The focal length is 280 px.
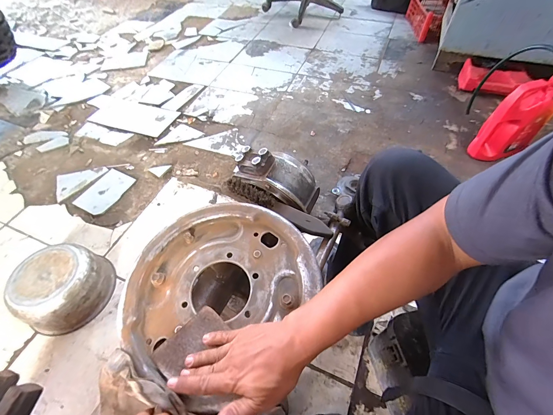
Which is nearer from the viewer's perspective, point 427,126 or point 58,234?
point 58,234

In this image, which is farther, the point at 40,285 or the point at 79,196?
the point at 79,196

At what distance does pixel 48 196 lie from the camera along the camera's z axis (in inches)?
39.55

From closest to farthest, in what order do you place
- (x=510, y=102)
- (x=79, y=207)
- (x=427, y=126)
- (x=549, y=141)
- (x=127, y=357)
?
(x=549, y=141) → (x=127, y=357) → (x=510, y=102) → (x=79, y=207) → (x=427, y=126)

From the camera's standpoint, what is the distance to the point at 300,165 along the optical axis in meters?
0.57

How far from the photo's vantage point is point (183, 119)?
4.094ft

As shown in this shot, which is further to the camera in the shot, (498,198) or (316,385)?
(316,385)

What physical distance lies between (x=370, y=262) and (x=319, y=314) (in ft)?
0.27

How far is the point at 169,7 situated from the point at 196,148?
1.60 m

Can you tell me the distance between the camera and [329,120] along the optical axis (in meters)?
1.21

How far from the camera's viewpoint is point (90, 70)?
1528 mm

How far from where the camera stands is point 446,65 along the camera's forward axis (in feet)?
4.44

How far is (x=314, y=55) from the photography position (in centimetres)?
154.8

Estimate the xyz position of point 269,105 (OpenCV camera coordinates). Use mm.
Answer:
(-34, -478, 1293)

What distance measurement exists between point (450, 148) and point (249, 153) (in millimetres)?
919

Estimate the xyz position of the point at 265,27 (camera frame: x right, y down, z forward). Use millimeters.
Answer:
(-70, -1149, 1765)

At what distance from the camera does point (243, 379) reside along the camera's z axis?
31.0 centimetres

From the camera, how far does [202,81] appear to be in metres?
1.43

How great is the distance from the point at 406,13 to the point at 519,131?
1210 mm

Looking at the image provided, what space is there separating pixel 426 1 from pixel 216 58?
128.7cm

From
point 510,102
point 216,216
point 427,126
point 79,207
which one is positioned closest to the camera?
point 216,216

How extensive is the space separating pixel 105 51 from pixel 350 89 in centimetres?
146.1

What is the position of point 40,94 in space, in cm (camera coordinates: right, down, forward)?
(-117.8, -56.5, 138.0)
